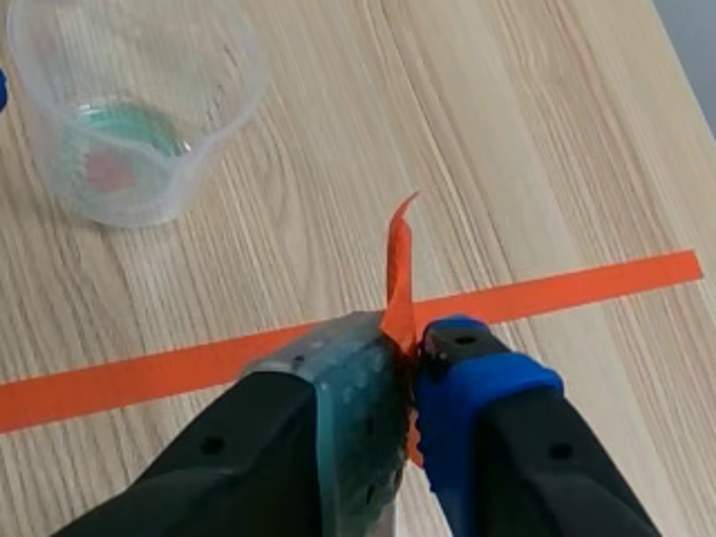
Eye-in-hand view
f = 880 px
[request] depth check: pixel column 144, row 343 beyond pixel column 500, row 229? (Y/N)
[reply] N
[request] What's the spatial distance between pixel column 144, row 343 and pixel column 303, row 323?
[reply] 7cm
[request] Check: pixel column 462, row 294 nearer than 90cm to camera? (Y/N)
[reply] Y
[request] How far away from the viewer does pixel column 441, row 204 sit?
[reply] 48cm
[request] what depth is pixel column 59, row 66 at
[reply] 44cm
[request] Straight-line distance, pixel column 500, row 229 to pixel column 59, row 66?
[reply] 23cm
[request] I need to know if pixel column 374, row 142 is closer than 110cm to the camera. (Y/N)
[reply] Y
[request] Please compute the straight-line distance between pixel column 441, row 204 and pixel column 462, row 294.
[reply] 5cm
